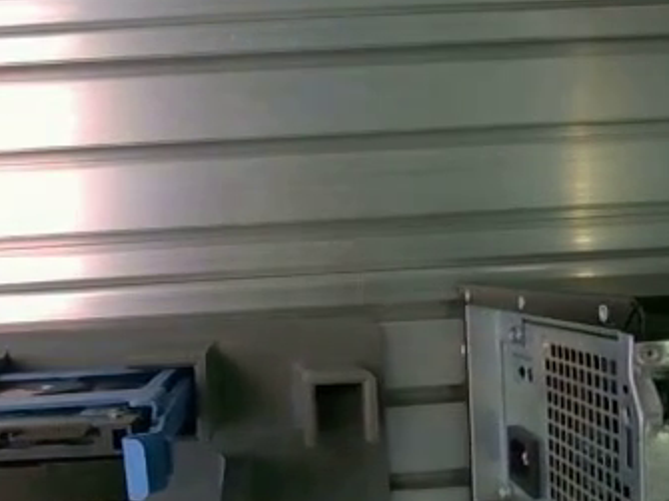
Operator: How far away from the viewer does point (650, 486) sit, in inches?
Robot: 8.0 inches
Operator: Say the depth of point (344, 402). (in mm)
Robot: 341 millimetres
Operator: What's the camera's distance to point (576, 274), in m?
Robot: 0.381 metres
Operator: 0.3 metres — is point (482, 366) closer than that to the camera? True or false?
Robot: false
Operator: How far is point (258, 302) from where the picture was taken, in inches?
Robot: 14.4 inches
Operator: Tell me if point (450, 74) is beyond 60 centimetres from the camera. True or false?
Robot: false
